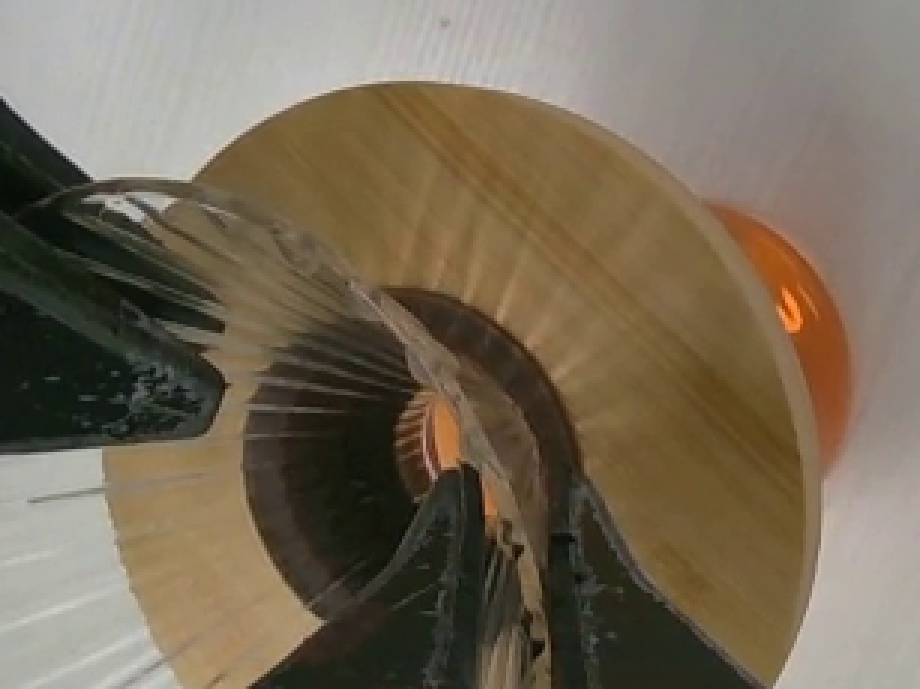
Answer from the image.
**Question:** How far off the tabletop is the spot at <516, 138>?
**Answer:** 137 millimeters

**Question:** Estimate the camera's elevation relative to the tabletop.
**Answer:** 285 millimeters

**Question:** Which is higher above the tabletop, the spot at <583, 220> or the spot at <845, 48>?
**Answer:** the spot at <583, 220>

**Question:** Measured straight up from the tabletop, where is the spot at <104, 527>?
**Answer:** 146 millimeters

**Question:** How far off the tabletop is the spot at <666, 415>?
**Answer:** 137 millimeters

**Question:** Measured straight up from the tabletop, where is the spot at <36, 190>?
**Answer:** 185 millimeters

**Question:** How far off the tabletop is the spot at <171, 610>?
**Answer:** 141 millimeters

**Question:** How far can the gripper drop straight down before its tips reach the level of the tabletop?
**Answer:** 154 millimeters

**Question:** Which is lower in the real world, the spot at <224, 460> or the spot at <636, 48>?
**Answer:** the spot at <636, 48>

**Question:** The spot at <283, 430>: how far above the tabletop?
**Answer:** 136 millimeters

